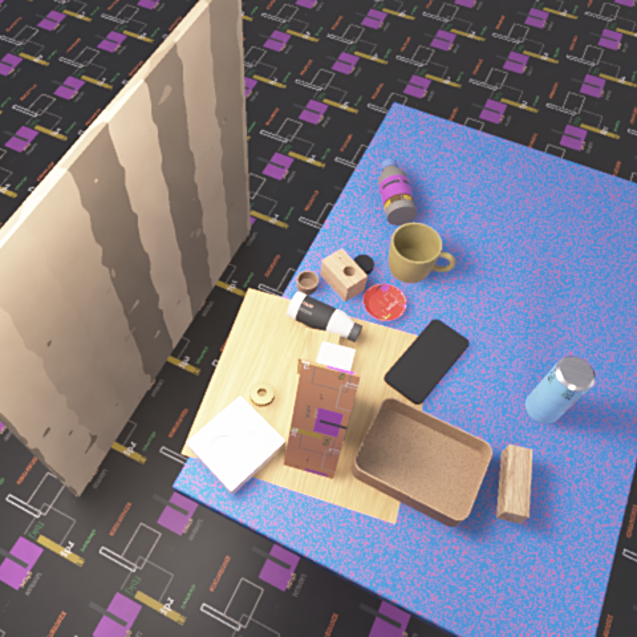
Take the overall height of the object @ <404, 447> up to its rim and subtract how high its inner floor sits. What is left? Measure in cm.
3.9 cm
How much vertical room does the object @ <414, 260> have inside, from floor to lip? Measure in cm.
6.3 cm
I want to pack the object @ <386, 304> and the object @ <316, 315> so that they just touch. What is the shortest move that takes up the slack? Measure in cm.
3.4 cm
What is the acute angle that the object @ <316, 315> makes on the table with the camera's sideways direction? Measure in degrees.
26°
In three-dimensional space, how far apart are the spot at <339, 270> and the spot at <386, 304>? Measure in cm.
10.1 cm
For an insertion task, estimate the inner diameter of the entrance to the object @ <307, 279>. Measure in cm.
3.2 cm
